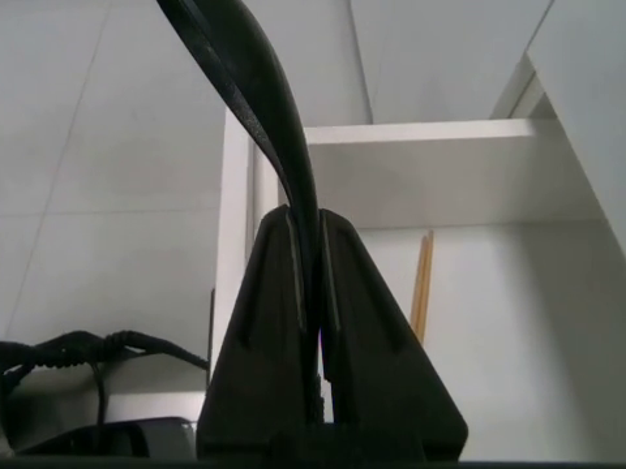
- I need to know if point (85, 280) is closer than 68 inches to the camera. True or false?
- True.
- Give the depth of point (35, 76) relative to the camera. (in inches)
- Roughly 44.8 inches.
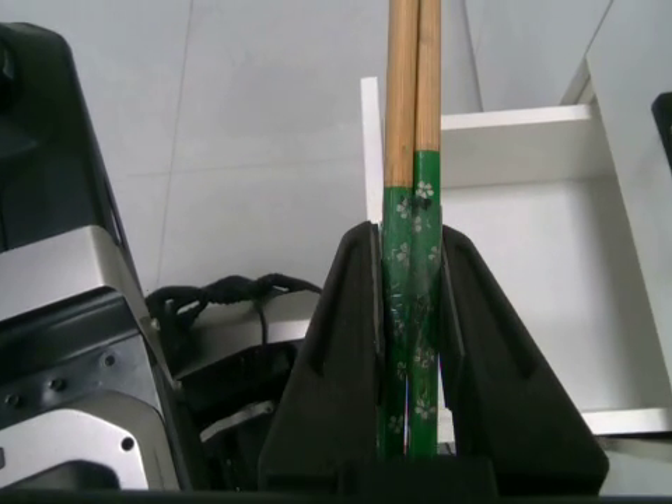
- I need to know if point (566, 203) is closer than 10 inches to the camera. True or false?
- False.
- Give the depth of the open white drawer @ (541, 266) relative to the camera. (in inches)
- Roughly 21.6 inches.
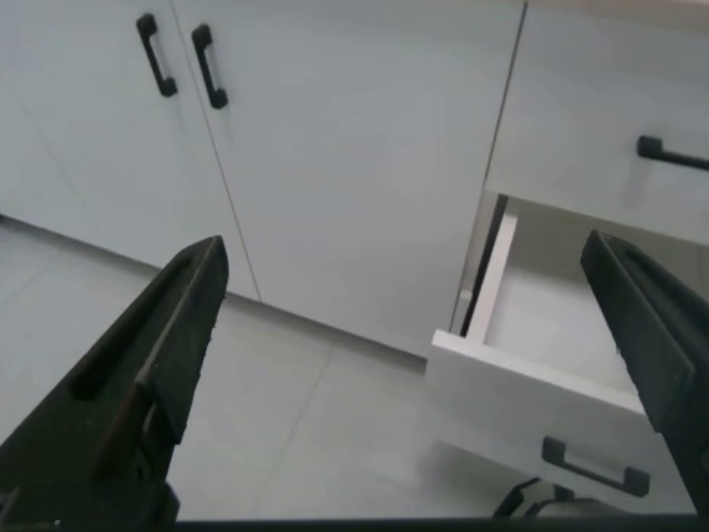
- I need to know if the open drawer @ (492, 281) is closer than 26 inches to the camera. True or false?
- True.
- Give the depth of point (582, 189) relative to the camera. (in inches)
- Roughly 19.5 inches.
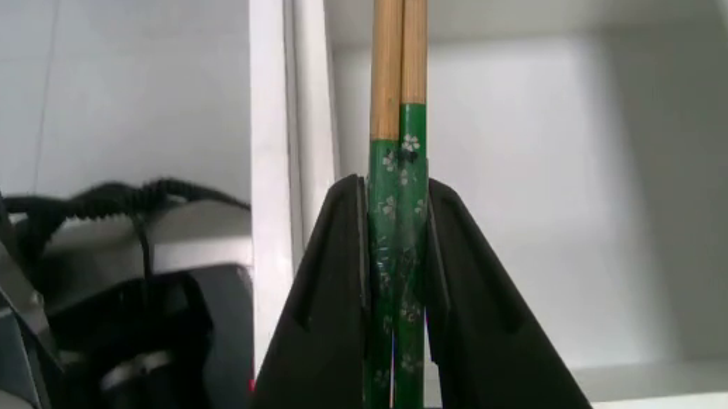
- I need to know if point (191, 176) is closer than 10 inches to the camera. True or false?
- False.
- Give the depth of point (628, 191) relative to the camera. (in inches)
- Roughly 14.9 inches.
